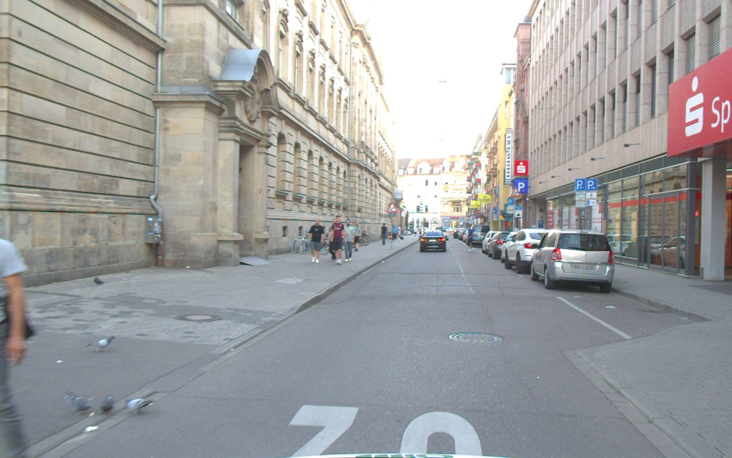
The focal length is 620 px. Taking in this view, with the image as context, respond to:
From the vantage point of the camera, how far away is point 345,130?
50.6 metres

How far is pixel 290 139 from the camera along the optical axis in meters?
31.4

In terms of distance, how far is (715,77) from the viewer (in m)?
14.9

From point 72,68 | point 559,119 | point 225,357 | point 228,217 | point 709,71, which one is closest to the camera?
point 225,357

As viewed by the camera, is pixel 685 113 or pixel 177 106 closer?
pixel 685 113

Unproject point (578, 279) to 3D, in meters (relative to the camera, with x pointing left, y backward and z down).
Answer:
(-5.41, -16.16, 1.35)

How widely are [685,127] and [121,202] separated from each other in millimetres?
15295

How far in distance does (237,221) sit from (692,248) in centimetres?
1717

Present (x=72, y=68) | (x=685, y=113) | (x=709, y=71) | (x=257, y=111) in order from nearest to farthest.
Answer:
(x=72, y=68) → (x=709, y=71) → (x=685, y=113) → (x=257, y=111)

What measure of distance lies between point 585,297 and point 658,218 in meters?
11.0

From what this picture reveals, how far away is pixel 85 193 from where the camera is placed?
1490 cm

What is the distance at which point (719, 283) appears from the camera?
54.8 ft

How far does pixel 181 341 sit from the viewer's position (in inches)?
328

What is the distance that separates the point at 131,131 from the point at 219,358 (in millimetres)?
11422

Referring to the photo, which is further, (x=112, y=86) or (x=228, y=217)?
(x=228, y=217)

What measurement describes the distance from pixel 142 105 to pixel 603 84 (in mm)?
21746

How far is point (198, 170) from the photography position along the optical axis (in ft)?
60.2

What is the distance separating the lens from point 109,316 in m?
10.0

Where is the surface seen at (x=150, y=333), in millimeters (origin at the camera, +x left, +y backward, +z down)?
(3196, -8897, 1490)

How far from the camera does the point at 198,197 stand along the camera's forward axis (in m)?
18.4

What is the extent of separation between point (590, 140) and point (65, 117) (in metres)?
24.3

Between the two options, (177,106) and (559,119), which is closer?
(177,106)

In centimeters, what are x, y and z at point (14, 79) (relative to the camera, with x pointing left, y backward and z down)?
(718, -1236, -279)
